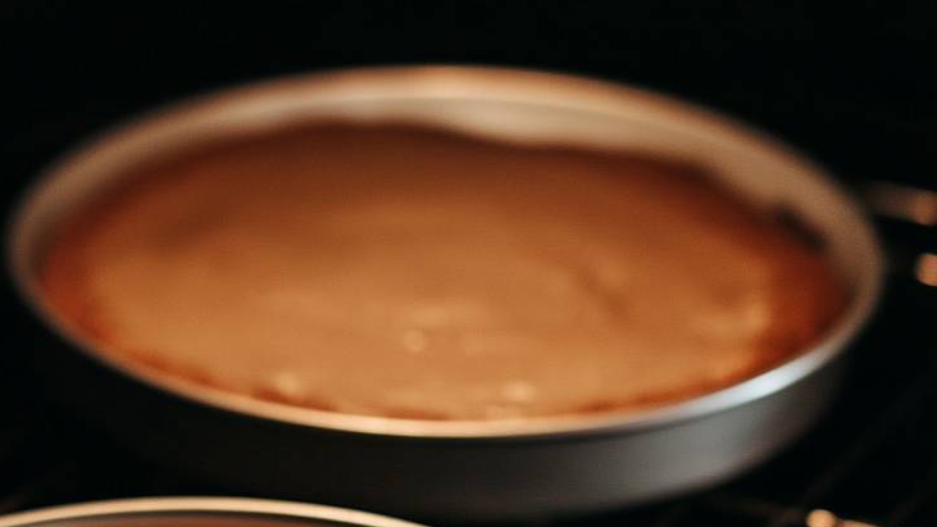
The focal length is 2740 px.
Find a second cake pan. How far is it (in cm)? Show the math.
Pixel: (455, 446)
Edges: (22, 294), (868, 314)
Span in pixels = sqrt((868 - 22)^2 + (314 - 294)^2) = 846 px
Physical span: about 21.3 cm
Depth = focal length * physical span / span in pixels = 2740 * 21.3 / 846 = 69.0 cm
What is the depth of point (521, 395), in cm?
70.7
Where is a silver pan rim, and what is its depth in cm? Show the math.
Pixel: (431, 99)
Edges: (18, 203), (878, 258)
Span in pixels = sqrt((878 - 18)^2 + (258 - 203)^2) = 862 px
Physical span: about 25.5 cm
Depth = focal length * physical span / span in pixels = 2740 * 25.5 / 862 = 81.1 cm
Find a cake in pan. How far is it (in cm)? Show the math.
Pixel: (439, 273)
Edges: (45, 259), (845, 294)
Span in pixels = sqrt((845 - 45)^2 + (294 - 259)^2) = 801 px
Physical span: about 22.4 cm
Depth = focal length * physical span / span in pixels = 2740 * 22.4 / 801 = 76.6 cm
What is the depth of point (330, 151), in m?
0.836
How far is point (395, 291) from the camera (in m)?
0.758
